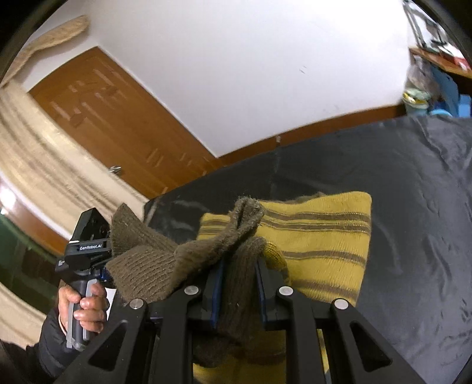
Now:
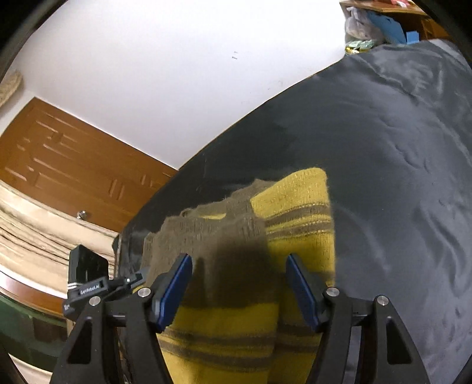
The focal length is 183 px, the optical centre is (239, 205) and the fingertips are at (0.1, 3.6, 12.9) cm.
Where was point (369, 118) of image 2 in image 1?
[410, 169]
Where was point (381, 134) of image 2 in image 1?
[415, 183]
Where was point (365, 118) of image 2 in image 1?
[407, 168]
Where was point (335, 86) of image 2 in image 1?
[392, 137]
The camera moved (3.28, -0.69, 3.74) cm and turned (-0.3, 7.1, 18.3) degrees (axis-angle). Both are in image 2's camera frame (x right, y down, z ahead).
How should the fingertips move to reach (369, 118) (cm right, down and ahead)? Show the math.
Same point in image 1: (410, 169)
Lens distortion: too large to triangulate
Estimated depth ≈ 13.9 cm
Right of the camera ≈ 13.7 cm
Down from the camera ≈ -9.1 cm
From the fingertips = (right, down, depth) − fingertips = (13.7, -9.1, 13.9) − (0.1, 3.6, 12.9) = (13.6, -12.7, 1.0) cm
Between the fingers? no
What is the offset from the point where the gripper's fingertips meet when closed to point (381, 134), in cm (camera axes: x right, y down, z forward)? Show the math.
Same point in image 1: (415, 183)
Lens distortion: too large to triangulate
Estimated depth ≈ 12.7 cm
Right of the camera ≈ 13.9 cm
Down from the camera ≈ -6.9 cm
From the fingertips = (right, down, depth) − fingertips = (13.9, -6.9, 12.7) − (0.1, 3.6, 12.9) = (13.8, -10.5, -0.2) cm
Between the fingers? no
